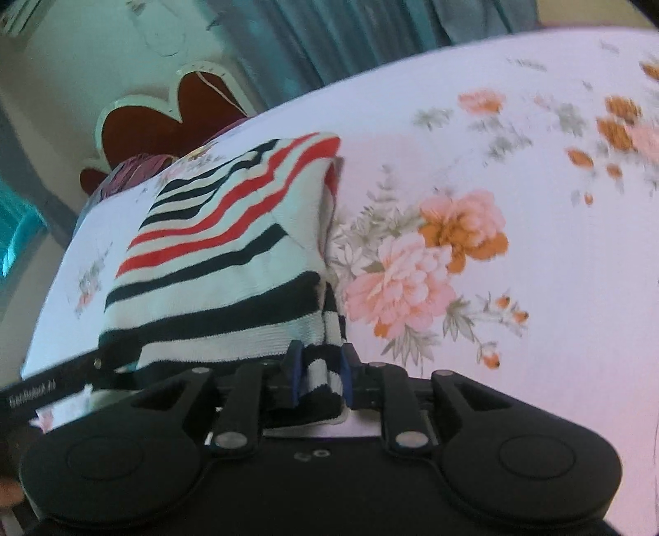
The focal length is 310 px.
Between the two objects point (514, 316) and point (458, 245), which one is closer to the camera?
point (514, 316)

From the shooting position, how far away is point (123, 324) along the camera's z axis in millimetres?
202

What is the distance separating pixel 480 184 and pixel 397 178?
0.222ft

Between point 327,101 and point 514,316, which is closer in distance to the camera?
point 514,316

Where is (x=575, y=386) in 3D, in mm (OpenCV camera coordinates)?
(115, 48, 99)

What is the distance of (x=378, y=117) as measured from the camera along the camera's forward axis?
12.04 inches

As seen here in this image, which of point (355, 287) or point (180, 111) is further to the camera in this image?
point (180, 111)

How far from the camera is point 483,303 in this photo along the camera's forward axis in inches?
5.80

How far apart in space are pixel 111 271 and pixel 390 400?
46.5 cm

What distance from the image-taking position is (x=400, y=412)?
6.9 cm

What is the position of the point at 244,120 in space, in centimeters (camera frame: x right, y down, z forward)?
(-41.1, -83.1, 140.5)

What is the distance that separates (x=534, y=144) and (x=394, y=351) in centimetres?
20.2

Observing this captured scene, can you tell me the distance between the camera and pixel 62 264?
514 mm

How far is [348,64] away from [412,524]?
5.101 feet

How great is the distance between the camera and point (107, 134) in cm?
140.0

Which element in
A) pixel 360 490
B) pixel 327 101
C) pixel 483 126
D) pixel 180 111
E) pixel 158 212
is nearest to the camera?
pixel 360 490

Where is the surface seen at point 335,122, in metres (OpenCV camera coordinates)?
(0.014, -0.192, 0.338)

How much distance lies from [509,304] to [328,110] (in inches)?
13.75

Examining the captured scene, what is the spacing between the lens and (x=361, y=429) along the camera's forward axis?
0.128m

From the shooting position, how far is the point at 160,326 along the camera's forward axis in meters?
0.191

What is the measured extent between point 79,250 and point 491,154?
0.733 m

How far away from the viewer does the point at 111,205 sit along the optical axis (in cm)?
56.1

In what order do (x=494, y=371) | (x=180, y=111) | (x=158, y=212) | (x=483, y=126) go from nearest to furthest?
(x=494, y=371) → (x=483, y=126) → (x=158, y=212) → (x=180, y=111)
